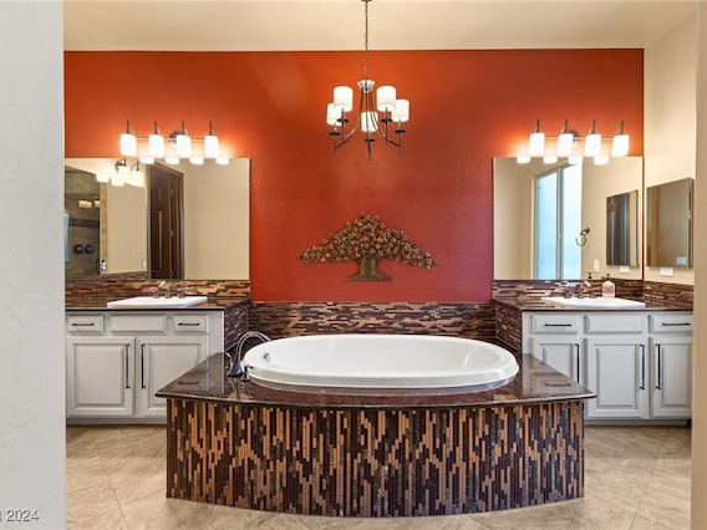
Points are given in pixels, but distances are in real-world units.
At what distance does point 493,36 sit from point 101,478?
12.8 ft

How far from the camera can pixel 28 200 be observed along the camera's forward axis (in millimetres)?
469

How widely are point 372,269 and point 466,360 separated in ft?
3.45

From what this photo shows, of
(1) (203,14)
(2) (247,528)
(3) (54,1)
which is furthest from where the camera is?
(1) (203,14)

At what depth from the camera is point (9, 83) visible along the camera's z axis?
45cm

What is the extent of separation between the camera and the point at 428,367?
330 centimetres

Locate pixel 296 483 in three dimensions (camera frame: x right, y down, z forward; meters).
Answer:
(-0.26, 1.00, 2.20)

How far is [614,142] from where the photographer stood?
3.72m

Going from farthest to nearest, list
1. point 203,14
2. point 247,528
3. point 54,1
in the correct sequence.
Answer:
point 203,14 > point 247,528 > point 54,1

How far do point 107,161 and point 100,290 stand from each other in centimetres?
104

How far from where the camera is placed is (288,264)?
12.6 ft

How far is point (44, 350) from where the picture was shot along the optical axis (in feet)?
1.61

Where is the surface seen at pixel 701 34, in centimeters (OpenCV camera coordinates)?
(41, -27, 55)

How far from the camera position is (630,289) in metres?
3.79

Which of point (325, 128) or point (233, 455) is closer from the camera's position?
point (233, 455)

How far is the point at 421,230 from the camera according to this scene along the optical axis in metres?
3.78

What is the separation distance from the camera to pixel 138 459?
2849mm

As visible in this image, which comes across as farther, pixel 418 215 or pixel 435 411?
pixel 418 215

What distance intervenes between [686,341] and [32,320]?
12.4 feet

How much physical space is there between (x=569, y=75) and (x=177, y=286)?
358 cm

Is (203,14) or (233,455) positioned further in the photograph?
(203,14)

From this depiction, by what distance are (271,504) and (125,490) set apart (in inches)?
33.2

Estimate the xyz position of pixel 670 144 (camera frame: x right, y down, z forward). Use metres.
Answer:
(2.35, -0.89, 3.46)
